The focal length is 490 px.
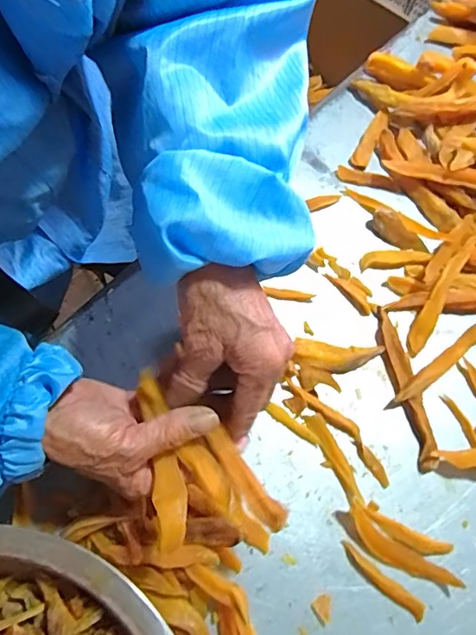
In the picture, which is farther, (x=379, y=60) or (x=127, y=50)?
(x=379, y=60)

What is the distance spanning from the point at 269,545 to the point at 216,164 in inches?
11.00

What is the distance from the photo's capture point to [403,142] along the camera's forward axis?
518mm

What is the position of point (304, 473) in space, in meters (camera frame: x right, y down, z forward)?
(0.051, 0.120, 0.405)

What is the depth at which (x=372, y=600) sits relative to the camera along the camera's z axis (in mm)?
379

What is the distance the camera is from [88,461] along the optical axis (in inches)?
11.85

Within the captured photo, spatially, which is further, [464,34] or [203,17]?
[464,34]

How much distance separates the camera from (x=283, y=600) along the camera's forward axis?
374 millimetres

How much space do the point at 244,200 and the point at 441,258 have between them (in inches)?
9.95

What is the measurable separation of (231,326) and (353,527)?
0.20 meters

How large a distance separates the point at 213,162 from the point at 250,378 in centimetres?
13.2

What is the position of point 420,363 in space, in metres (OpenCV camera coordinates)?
(0.166, 0.039, 0.466)

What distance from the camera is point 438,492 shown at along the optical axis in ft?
1.35

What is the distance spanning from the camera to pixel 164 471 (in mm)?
327

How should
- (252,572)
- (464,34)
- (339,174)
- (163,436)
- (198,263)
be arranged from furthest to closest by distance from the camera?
1. (464,34)
2. (339,174)
3. (252,572)
4. (163,436)
5. (198,263)

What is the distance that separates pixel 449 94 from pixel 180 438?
467 millimetres

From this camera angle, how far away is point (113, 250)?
1.831 ft

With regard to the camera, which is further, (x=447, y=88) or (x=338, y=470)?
(x=447, y=88)

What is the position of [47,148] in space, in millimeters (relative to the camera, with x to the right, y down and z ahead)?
(-142, -128, 347)

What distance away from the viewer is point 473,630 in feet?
1.25

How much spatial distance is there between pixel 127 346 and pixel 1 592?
0.19 meters

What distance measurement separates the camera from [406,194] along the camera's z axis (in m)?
0.51

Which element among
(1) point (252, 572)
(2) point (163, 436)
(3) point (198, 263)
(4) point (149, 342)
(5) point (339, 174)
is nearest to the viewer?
(3) point (198, 263)
